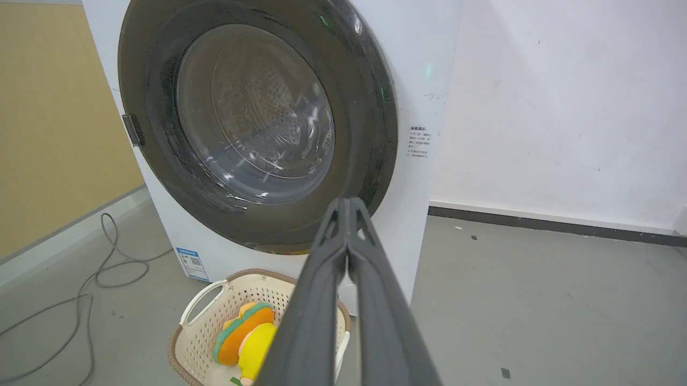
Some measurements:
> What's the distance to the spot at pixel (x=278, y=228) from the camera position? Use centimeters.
50.3
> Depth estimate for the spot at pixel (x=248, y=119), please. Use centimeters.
49.8
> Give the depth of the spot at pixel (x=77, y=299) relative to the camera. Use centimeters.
70.8
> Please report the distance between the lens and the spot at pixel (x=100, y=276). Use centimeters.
78.4
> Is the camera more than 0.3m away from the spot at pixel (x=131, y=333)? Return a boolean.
true
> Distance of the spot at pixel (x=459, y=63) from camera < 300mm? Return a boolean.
false
